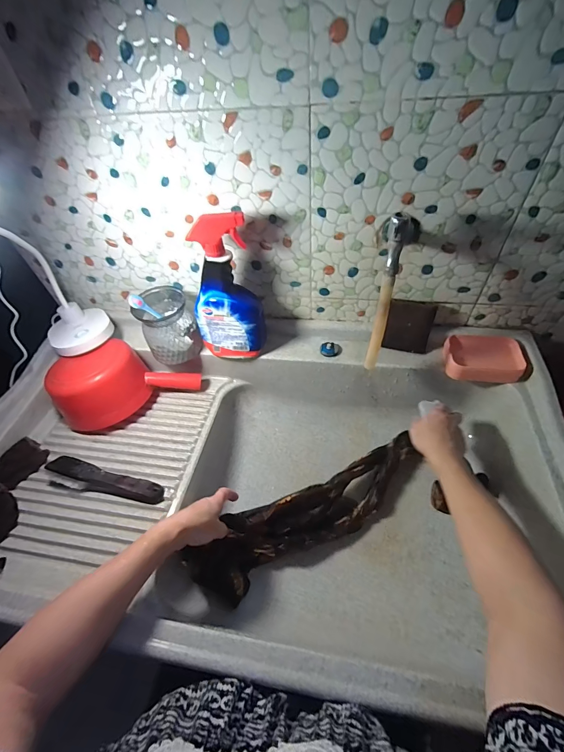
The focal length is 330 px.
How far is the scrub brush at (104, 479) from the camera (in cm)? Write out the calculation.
Edge pixels: (44, 467), (164, 495)
Physical span across the line of sight ~ 20.6 cm
Span in pixels = sqrt((164 - 44)**2 + (495 - 467)**2) = 123 px
Depth = focal length * physical span / span in pixels = 330 * 20.6 / 123 = 55.3 cm
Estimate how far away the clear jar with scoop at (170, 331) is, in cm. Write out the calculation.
Edge pixels: (150, 288), (185, 363)
Physical span across the line of sight ~ 16.7 cm
Span in pixels = sqrt((185 - 150)**2 + (363 - 288)**2) = 83 px
Depth = focal length * physical span / span in pixels = 330 * 16.7 / 83 = 66.4 cm
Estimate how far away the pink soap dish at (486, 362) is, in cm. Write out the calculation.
Edge pixels: (443, 360), (529, 362)
Physical span across the line of sight ~ 15.8 cm
Span in pixels = sqrt((529 - 443)**2 + (362 - 360)**2) = 86 px
Depth = focal length * physical span / span in pixels = 330 * 15.8 / 86 = 60.6 cm
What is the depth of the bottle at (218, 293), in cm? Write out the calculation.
Edge pixels: (208, 214), (237, 359)
Physical span across the line of sight ~ 26.2 cm
Span in pixels = sqrt((237 - 208)**2 + (359 - 214)**2) = 148 px
Depth = focal length * physical span / span in pixels = 330 * 26.2 / 148 = 58.4 cm
